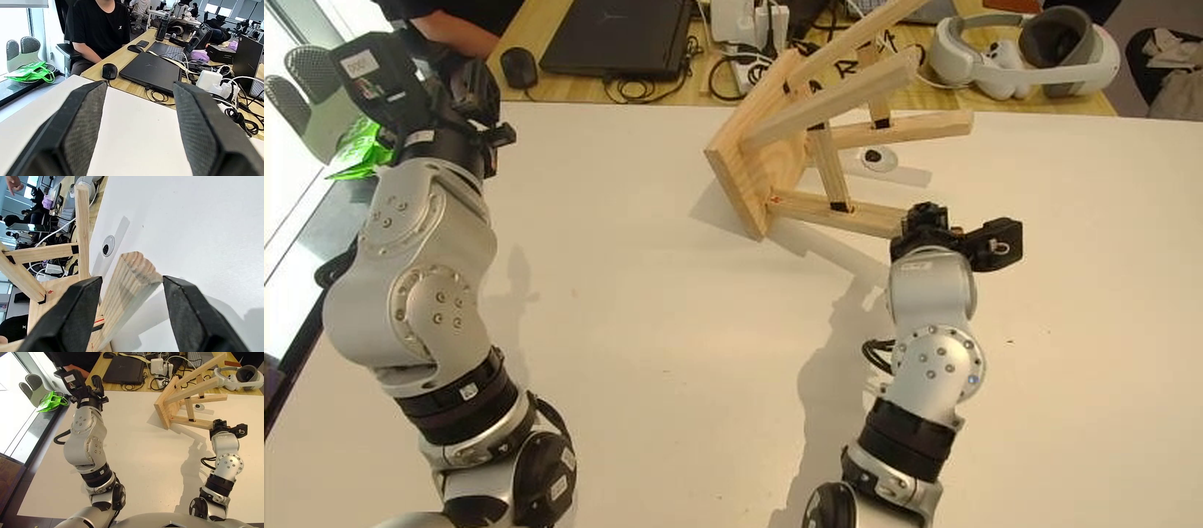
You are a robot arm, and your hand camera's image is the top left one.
What gripper opening do I need for the mouse located at (109, 71), in inches? Leave out the unit.
2.3
Estimate the true distance between the mouse located at (109, 71) and the laptop located at (153, 72). [inches] Leave out the unit.
8.0
What's the camera's distance to the mouse located at (109, 71), in inches? Leave out the unit.
22.1
